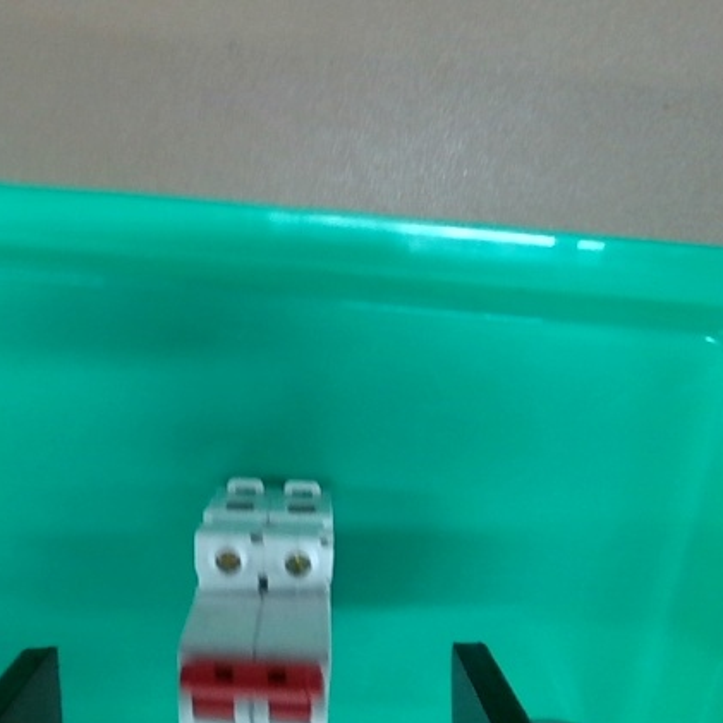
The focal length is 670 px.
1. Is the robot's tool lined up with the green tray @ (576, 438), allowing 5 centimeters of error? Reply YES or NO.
NO
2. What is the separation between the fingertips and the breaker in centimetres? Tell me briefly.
0.8 centimeters.
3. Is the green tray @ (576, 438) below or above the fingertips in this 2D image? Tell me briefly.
In the 2D image, the green tray @ (576, 438) is above the fingertips.
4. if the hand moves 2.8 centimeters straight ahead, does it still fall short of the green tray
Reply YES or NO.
YES
